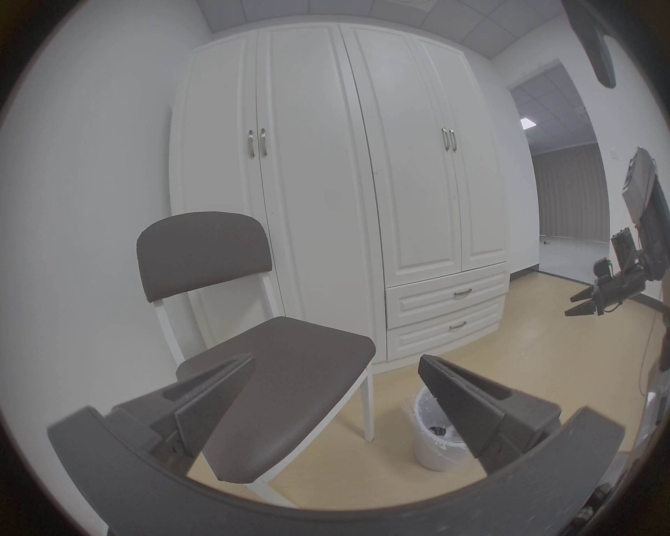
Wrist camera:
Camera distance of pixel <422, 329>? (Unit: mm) 770 mm from the camera.
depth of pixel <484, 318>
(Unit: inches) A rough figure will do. The camera is 32 in from pixel <484, 318>.
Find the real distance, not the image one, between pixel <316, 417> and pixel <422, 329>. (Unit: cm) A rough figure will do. Approximately 70 cm.
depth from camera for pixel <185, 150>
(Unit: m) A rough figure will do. About 0.50 m.
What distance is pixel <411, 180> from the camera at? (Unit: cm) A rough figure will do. It's about 64 cm away.
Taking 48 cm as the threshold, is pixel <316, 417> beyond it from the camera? nope
